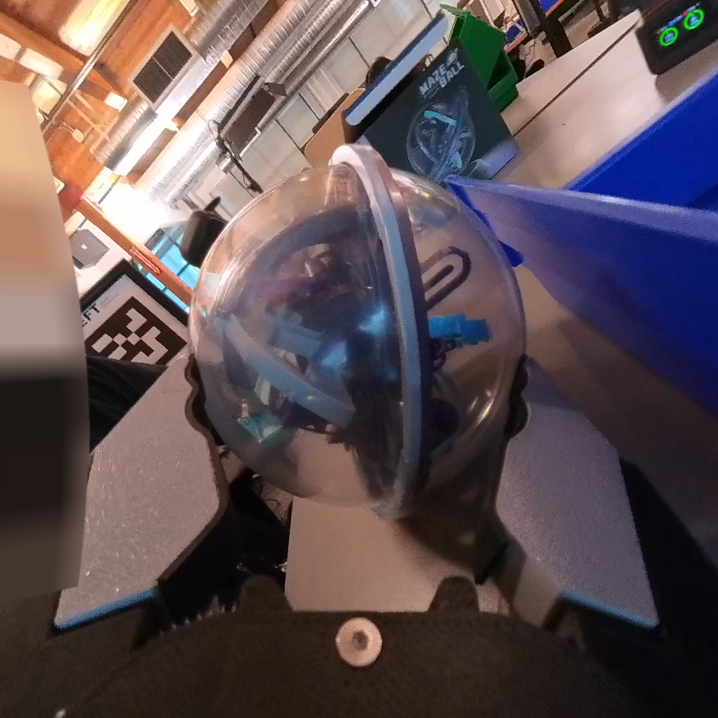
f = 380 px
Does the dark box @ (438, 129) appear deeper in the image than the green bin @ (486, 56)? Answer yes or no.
no
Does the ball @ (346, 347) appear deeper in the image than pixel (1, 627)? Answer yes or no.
yes
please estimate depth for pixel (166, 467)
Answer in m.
0.079 m
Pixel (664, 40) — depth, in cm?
37.9 cm
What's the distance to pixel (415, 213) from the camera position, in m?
0.125 m
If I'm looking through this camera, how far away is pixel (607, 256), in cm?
9.7 cm
